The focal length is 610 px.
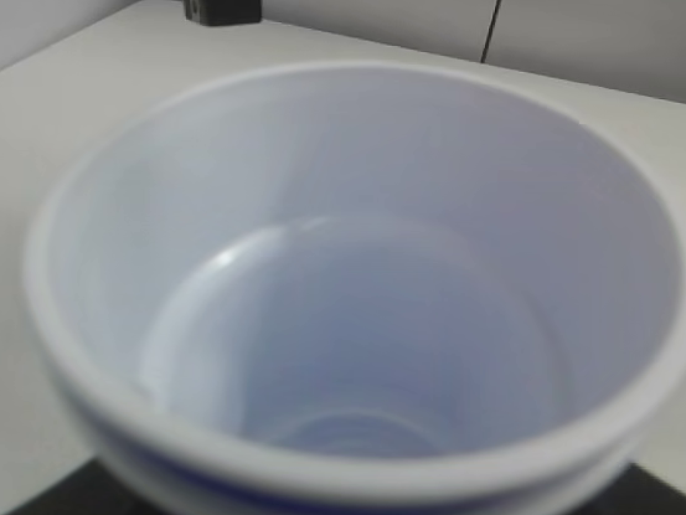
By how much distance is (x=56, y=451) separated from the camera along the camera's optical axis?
216 millimetres

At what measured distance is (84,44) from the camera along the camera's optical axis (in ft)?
1.605

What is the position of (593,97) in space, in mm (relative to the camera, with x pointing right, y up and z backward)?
(221, 141, -538)

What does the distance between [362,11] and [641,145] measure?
287 millimetres

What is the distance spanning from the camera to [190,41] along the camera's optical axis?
528mm

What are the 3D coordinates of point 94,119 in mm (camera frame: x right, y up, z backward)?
(-163, 91, -401)

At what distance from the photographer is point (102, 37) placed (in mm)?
503

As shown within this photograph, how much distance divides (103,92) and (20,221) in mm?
157

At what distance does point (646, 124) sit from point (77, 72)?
17.70 inches

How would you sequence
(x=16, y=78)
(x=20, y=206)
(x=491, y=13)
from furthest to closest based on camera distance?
(x=491, y=13)
(x=16, y=78)
(x=20, y=206)

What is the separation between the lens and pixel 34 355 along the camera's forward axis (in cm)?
24.7

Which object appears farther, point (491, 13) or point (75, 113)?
point (491, 13)

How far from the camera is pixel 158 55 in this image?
494 mm

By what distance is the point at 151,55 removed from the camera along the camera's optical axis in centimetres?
49.2

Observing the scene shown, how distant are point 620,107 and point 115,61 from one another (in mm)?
419

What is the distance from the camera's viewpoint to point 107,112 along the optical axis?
0.410 metres

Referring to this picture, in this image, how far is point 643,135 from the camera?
487 mm

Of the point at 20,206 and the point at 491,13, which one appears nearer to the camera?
the point at 20,206

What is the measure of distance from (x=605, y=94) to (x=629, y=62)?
1.87 inches

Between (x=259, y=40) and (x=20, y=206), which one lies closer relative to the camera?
(x=20, y=206)

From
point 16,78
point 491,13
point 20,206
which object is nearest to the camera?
point 20,206

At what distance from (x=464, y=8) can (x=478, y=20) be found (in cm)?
1.7

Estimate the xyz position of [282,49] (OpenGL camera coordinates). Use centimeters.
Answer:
(-5.4, 18.6, -54.0)
